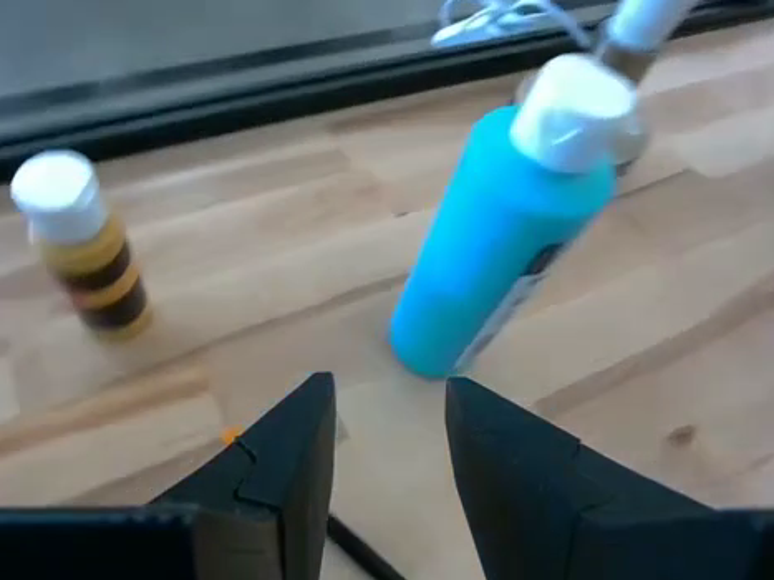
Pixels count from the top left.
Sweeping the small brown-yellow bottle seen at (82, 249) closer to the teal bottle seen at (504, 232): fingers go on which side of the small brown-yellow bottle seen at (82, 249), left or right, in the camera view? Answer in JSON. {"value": "left"}
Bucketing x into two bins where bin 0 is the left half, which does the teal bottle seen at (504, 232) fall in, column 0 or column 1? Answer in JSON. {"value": "column 1"}
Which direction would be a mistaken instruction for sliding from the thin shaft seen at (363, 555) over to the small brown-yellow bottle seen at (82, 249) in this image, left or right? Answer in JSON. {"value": "right"}
